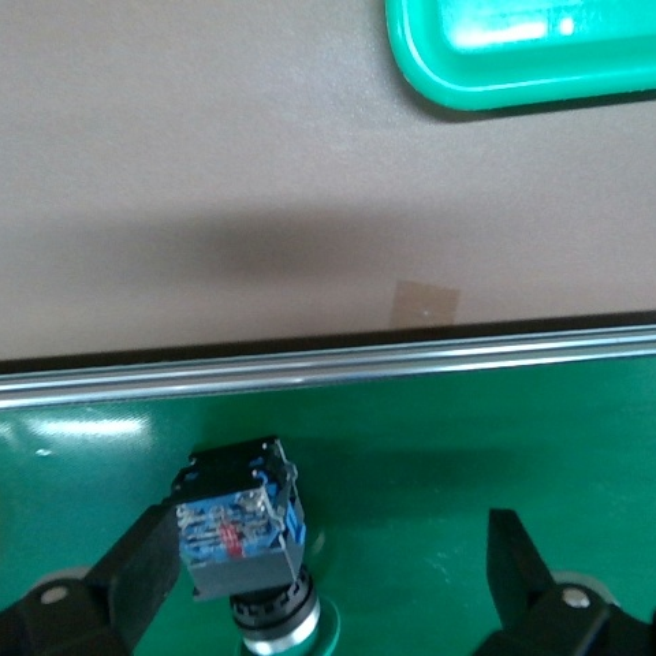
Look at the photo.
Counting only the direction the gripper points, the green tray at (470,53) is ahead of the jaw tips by 6 centimetres.
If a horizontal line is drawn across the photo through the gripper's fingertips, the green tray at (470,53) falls above it.
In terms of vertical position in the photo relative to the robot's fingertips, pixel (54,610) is further down.
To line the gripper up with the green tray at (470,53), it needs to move 5 centimetres to the right.
